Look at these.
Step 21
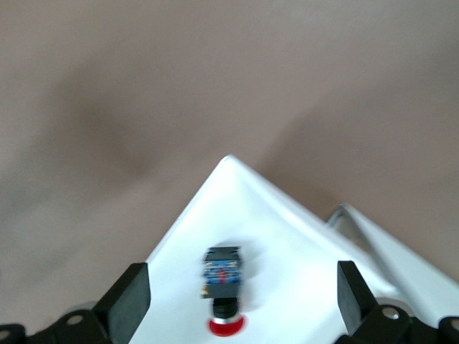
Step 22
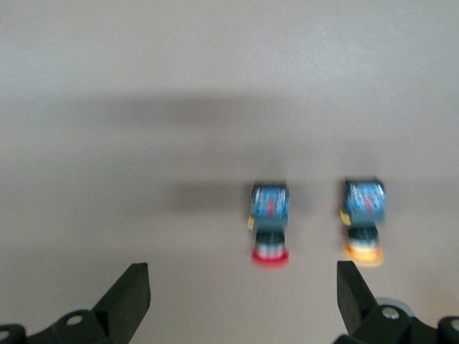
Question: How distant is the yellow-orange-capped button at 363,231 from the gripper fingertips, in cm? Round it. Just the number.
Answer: 18

